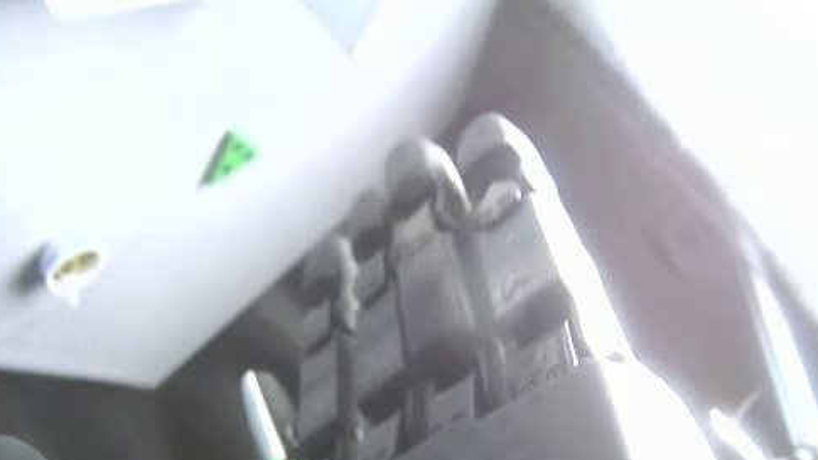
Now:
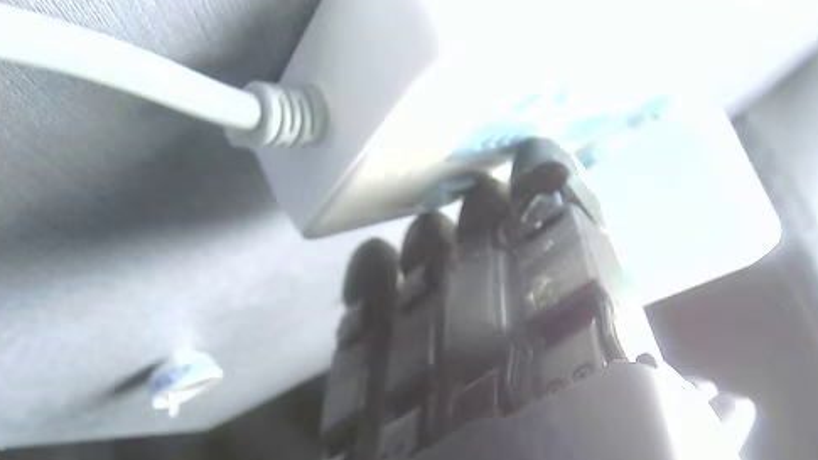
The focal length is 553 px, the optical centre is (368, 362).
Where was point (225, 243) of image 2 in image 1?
[32, 80]
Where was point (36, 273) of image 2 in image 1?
out of view
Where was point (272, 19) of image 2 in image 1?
out of view
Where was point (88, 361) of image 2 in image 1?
out of view
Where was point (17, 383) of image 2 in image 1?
out of view
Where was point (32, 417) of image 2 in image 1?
out of view
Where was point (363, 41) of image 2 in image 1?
out of view
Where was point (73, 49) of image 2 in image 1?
out of view
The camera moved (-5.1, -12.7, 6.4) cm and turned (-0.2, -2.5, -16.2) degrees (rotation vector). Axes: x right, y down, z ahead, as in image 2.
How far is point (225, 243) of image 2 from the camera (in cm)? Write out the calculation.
Same point in image 1: (32, 80)
Lens distortion: small
Corrected for the turn = (32, 80) rotated by (0.2, 2.5, 16.2) degrees = (153, 6)
Parallax in y = 6 − 243 = -237 px
Pixels from centre = 6 − 362 = -356 px
Depth = (focal length × move down − pixels from centre × move ahead) / parallax = (553 × (-12.7) − (-356) × 6.4) / (-237) = (-7023.1 − (-2278.4)) / (-237) = -4744.7 / (-237) = 20.0 cm
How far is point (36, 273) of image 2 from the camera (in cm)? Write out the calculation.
Same point in image 1: out of view, so can't triangulate
Depth ≈ 15.5 cm
